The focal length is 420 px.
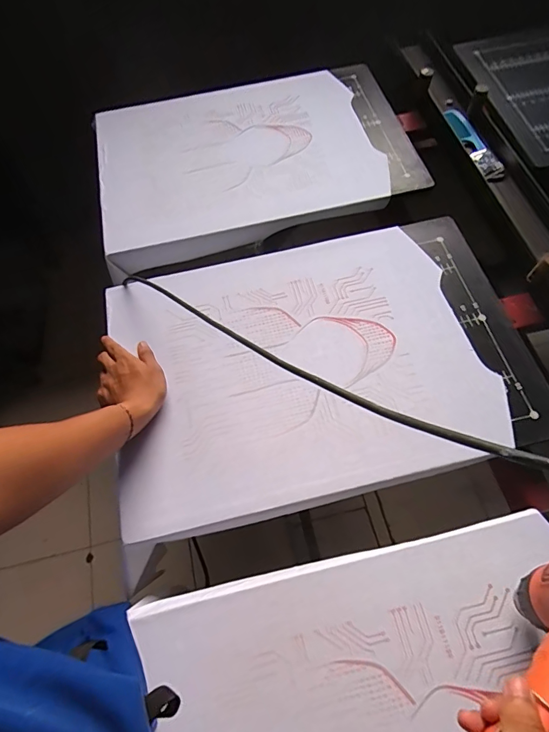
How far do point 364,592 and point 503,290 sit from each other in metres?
0.523

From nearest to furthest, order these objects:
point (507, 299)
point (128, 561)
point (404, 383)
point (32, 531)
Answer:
point (128, 561)
point (404, 383)
point (507, 299)
point (32, 531)

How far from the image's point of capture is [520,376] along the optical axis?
1.960 feet

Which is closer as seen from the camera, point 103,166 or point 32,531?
point 103,166

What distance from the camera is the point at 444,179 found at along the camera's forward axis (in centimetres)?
78.0

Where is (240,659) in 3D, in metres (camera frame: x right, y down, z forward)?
(-0.037, 0.325, 0.467)

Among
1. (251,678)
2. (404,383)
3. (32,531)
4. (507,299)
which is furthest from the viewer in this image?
(32,531)

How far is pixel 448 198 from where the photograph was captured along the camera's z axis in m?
0.760

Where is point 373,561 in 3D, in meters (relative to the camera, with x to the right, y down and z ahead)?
(0.118, 0.234, 0.503)

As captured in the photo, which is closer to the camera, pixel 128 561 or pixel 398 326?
pixel 128 561

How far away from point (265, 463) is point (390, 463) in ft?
0.531

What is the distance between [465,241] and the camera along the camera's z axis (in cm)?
71.5

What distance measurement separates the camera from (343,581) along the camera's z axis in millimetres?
495

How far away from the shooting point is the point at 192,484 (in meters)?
0.553

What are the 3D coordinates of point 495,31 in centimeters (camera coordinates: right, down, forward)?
(52.1, -78.8, 99.4)

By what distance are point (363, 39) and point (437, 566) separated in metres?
1.070

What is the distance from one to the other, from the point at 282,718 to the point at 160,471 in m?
0.304

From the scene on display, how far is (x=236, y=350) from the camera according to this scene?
2.101ft

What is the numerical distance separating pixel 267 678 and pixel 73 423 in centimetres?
34.8

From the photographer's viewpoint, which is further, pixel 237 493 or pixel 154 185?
pixel 154 185

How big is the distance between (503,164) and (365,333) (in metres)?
0.462

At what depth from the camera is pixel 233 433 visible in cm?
58.2

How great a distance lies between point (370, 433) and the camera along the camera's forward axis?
54.9cm
